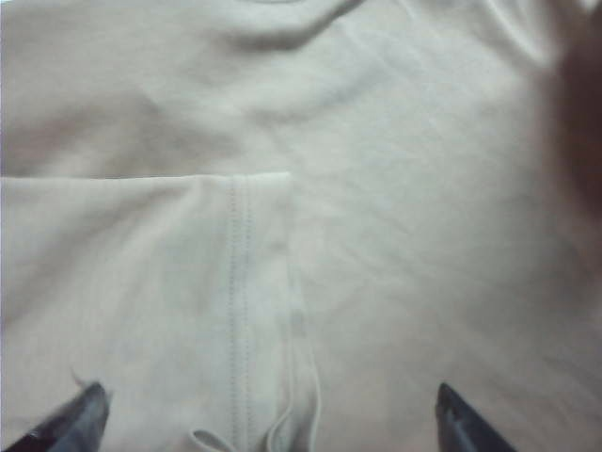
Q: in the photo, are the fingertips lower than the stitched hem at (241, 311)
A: Yes.
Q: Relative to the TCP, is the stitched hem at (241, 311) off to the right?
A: No.
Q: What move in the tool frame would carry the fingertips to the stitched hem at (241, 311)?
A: 1.9 centimetres left / 3.5 centimetres down / 7.1 centimetres forward.
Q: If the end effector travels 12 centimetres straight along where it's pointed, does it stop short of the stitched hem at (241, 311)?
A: No.
